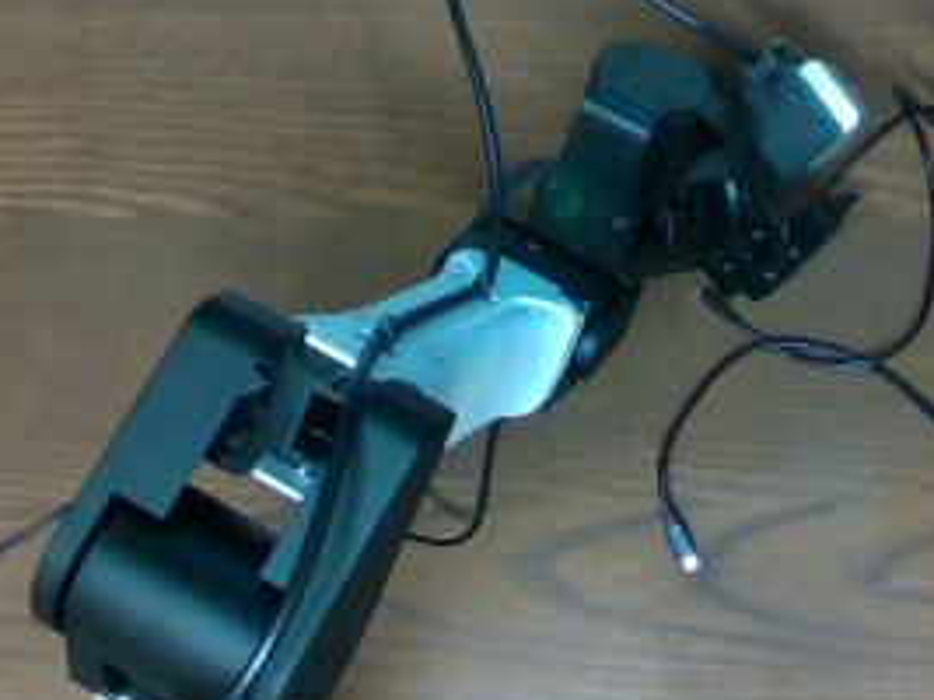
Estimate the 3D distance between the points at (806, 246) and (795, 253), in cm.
0.7
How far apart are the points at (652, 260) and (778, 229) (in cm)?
7.4
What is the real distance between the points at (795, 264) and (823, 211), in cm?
3.2
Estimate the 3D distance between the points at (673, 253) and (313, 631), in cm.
35.5
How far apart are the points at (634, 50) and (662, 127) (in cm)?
4.8
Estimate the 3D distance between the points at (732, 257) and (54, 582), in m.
0.434
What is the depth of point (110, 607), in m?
0.499
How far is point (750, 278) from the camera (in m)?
0.838
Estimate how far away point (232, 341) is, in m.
0.512
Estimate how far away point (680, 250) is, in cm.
79.7
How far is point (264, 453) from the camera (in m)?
0.544
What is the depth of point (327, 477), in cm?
49.9
